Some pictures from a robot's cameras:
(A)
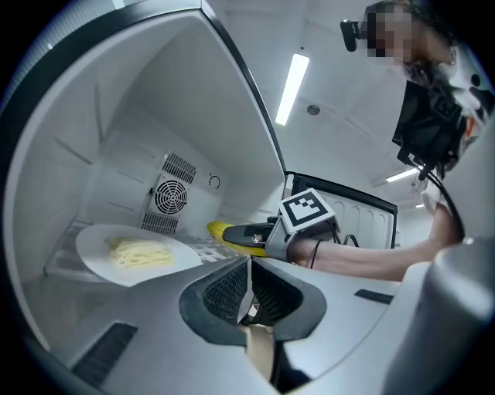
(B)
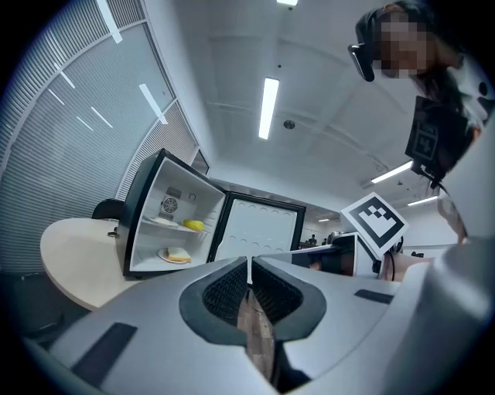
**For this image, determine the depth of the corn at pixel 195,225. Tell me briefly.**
Looks like 53.7 cm.

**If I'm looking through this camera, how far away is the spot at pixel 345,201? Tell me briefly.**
Maybe 268.2 cm.

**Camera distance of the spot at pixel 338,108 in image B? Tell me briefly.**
137.1 cm.

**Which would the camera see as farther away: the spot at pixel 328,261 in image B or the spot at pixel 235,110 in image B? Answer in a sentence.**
The spot at pixel 235,110 in image B is the more distant one.

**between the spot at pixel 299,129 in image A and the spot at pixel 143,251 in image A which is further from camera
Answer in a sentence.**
It would be the spot at pixel 299,129 in image A.

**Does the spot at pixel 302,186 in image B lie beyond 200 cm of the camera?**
Yes.

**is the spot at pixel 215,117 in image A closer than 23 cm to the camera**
Yes.

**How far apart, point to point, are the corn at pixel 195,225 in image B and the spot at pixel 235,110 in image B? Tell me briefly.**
About 250.2 cm apart.

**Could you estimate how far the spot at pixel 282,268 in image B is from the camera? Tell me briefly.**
Looks like 8.0 cm.

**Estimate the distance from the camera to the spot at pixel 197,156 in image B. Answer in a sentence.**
It's 265.9 cm away.

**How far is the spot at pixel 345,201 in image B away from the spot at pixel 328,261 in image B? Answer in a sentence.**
It comes to 365.8 cm.

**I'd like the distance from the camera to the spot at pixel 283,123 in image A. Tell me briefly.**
188.1 cm.

